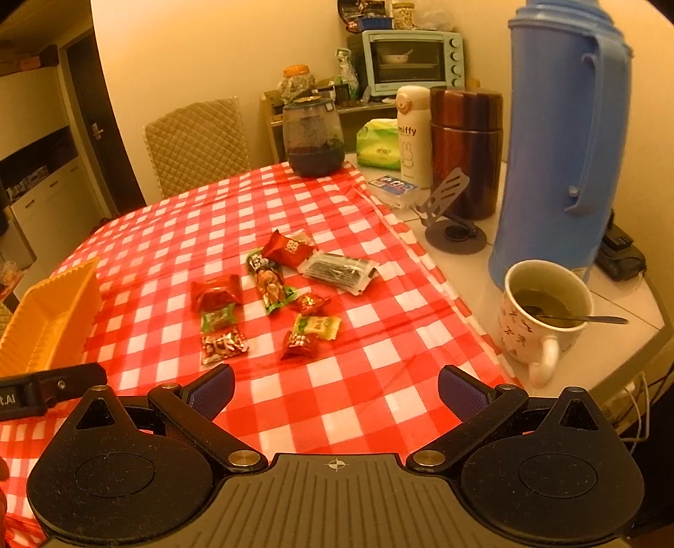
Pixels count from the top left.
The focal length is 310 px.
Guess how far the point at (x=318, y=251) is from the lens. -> Roughly 40.0 cm from the viewpoint.
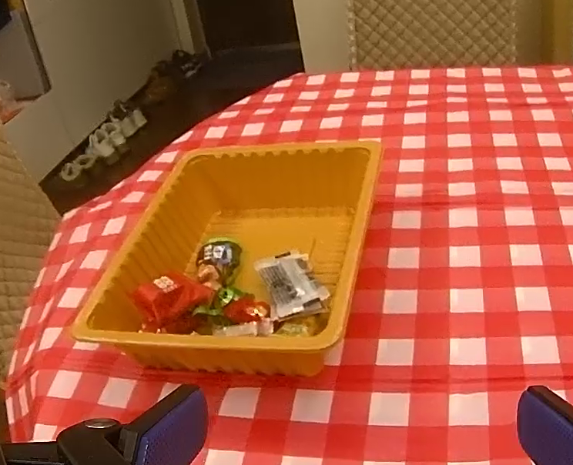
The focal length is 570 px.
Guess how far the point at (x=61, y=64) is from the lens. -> Roughly 242.1 cm from the viewpoint.
